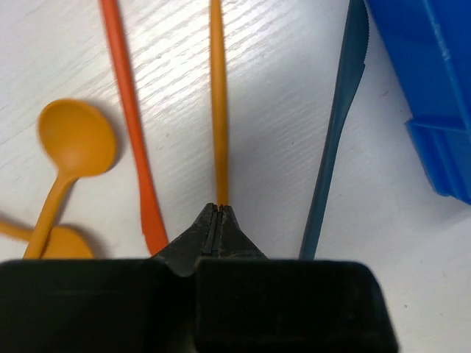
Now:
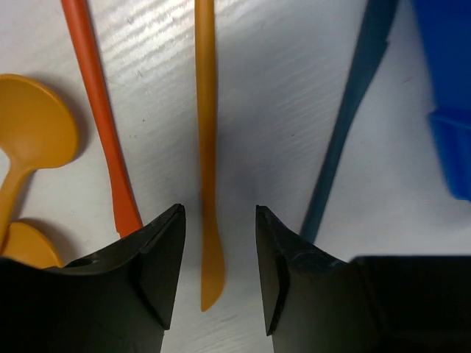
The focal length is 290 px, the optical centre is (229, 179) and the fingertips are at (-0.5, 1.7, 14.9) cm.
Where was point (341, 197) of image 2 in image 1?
[339, 198]
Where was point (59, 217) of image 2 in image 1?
[94, 221]
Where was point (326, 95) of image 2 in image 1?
[318, 108]
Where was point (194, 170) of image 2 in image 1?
[210, 177]
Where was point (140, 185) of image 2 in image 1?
[164, 192]
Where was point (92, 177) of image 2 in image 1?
[123, 185]
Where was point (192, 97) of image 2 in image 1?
[208, 114]
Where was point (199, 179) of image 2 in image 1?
[214, 185]
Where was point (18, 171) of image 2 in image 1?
[63, 179]
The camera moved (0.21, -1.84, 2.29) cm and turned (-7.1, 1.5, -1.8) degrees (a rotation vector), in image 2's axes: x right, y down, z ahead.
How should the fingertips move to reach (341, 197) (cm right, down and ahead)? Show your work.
Match in image 1: (339, 198)
Lens distortion: small
With the camera's turn undone = (339, 198) rotated by (7.1, -1.5, 1.8) degrees = (330, 165)
Disparity in y = 165 - 197 = -32 px
Pixels from centre = 165 - 179 = -14 px
Depth = (focal length * move down - pixels from centre * move ahead) / disparity = (290 * (-1.84) - (-14) * 2.29) / (-32) = (-533.6 - (-32.06)) / (-32) = -501.54 / (-32) = 15.7 cm
Right of the camera = (x - centre x) * depth / focal length = (341 - 229) * 15.7 / 290 = 6.1 cm
Down from the camera = (y - centre y) * depth / focal length = (197 - 179) * 15.7 / 290 = 1.0 cm
From the fingertips = (right, down, depth) - fingertips = (6.1, 1.0, 15.7) - (-0.5, 1.7, 14.9) = (6.6, -0.7, 0.8) cm
Between the fingers? no
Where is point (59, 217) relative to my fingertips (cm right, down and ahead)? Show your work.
Match in image 1: (94, 221)
Lens distortion: small
With the camera's turn undone = (94, 221) rotated by (7.1, -1.5, 1.8) degrees = (85, 181)
Disparity in y = 181 - 217 = -36 px
Pixels from centre = 181 - 179 = 2 px
Depth = (focal length * move down - pixels from centre * move ahead) / disparity = (290 * (-1.84) - 2 * 2.29) / (-36) = (-533.6 - 4.58) / (-36) = -538.18 / (-36) = 14.9 cm
Right of the camera = (x - centre x) * depth / focal length = (59 - 229) * 14.9 / 290 = -8.7 cm
Down from the camera = (y - centre y) * depth / focal length = (217 - 179) * 14.9 / 290 = 2.0 cm
From the fingertips = (right, down, depth) - fingertips = (-8.7, 2.0, 14.9) - (-0.5, 1.7, 14.9) = (-8.2, 0.3, 0.0) cm
Between the fingers? no
